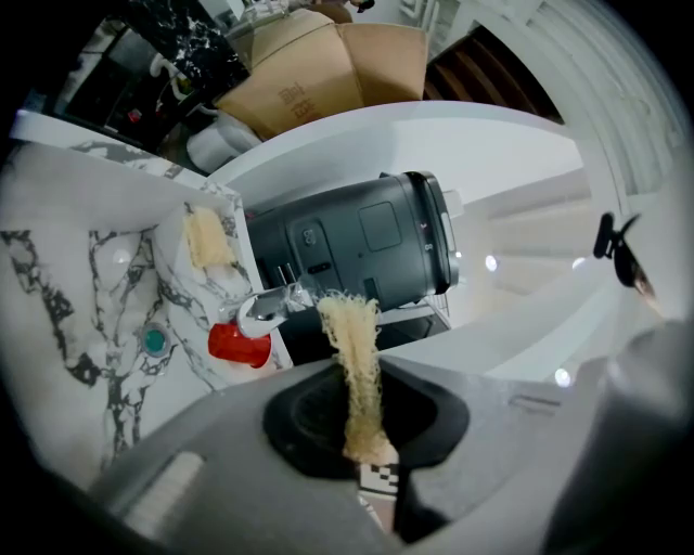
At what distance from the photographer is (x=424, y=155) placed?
0.75 m

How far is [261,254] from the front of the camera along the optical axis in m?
0.61

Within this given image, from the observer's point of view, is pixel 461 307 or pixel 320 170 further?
pixel 461 307

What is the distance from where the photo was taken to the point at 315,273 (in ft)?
2.04

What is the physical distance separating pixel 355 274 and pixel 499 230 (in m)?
5.96

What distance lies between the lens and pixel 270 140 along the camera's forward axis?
1.615ft

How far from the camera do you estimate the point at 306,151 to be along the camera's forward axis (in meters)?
0.53

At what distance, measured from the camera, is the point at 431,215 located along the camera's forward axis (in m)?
0.56

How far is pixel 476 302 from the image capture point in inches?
198.31

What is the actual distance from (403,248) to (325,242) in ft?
0.98

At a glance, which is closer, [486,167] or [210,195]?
[210,195]

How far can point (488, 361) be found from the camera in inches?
13.76

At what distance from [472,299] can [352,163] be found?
622.5 centimetres

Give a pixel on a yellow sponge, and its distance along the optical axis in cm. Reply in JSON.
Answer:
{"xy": [209, 239], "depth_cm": 22.3}

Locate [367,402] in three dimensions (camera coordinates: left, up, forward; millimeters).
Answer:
(-9, -79, 88)

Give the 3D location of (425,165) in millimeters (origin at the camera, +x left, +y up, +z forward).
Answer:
(-466, 720, 875)

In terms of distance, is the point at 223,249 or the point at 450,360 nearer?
the point at 223,249

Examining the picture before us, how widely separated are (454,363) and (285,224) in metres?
0.76
